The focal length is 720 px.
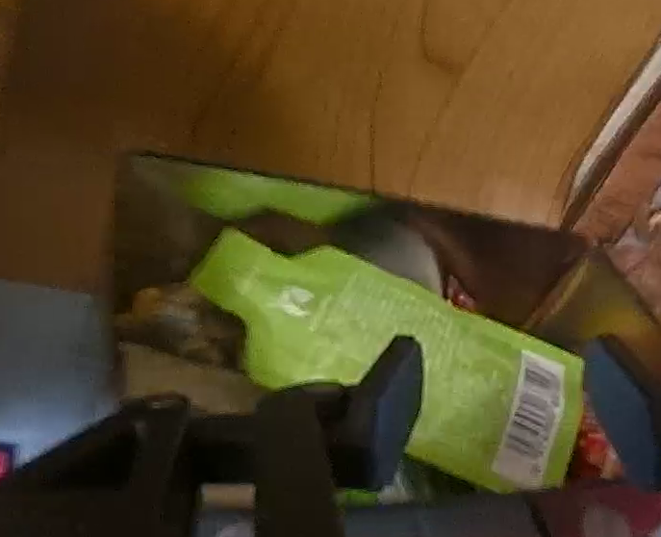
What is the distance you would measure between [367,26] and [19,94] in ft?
0.47

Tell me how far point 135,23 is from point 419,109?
0.424 ft

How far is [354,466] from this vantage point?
0.10 metres

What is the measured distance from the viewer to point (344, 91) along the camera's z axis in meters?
0.29

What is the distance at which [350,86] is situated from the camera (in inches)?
11.52

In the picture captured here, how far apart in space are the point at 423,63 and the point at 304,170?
0.07 m

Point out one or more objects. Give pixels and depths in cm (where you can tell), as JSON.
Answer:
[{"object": "green packet", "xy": [346, 323]}, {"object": "shiny dark box", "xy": [164, 256], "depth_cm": 20.2}]

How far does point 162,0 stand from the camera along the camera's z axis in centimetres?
24.9

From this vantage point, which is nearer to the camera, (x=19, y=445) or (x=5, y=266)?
(x=19, y=445)

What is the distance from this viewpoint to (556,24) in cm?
28.5

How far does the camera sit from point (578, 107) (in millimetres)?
324

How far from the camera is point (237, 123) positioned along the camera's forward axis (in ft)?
0.97

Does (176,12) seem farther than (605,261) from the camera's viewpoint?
No

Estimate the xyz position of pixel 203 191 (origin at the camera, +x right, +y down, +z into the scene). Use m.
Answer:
(-0.041, -0.023, 0.224)

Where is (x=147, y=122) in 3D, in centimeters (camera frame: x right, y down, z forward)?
(-7.7, -5.7, 28.5)

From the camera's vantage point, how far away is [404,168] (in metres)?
0.33

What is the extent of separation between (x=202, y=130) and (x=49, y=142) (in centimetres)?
6.6

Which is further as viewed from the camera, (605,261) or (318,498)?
(605,261)
